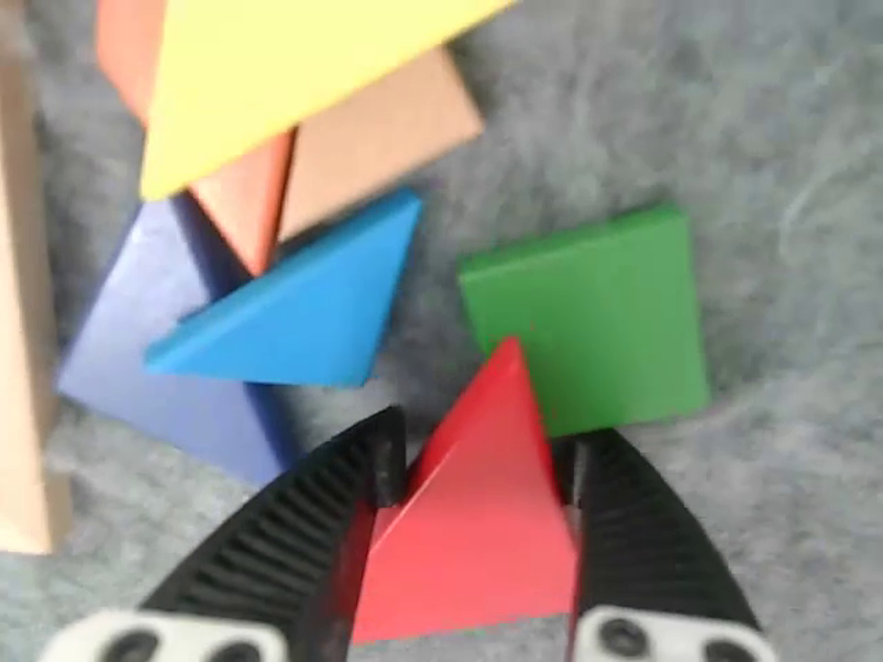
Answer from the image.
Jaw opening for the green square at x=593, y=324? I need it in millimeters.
34 millimeters.

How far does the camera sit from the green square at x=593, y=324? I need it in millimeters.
100 millimeters.

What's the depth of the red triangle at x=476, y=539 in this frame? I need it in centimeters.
11.6 centimeters.

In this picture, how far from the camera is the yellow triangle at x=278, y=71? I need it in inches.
2.8 inches.

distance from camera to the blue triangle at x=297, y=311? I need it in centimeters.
9.6 centimeters.

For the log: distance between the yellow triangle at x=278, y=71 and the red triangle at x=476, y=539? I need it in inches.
3.4 inches.

